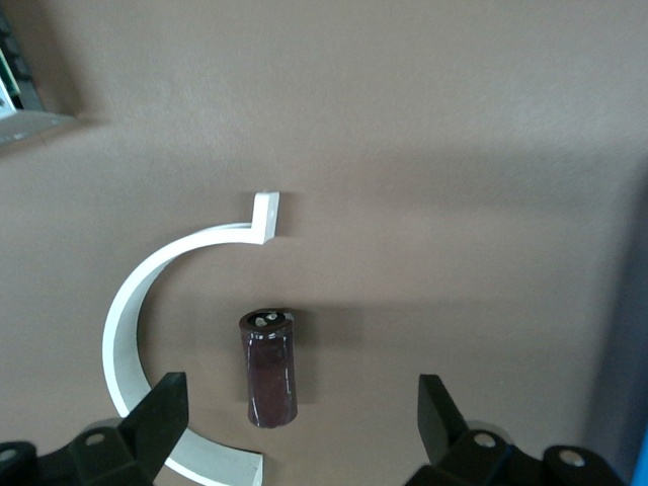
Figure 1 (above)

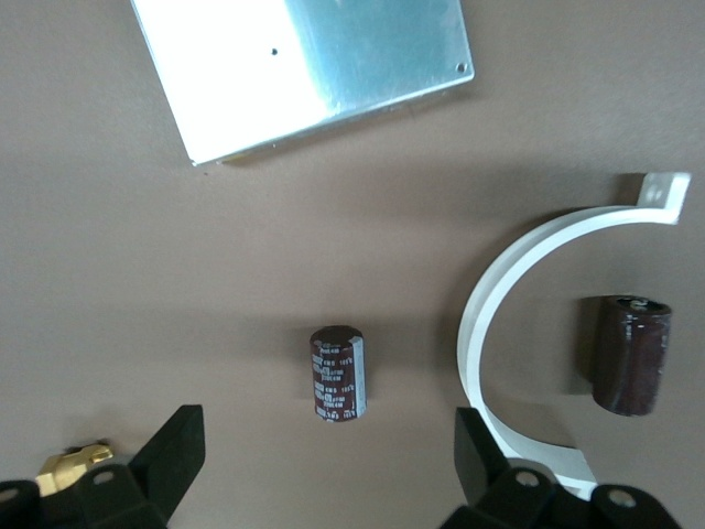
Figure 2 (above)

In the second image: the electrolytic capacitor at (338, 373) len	53 mm
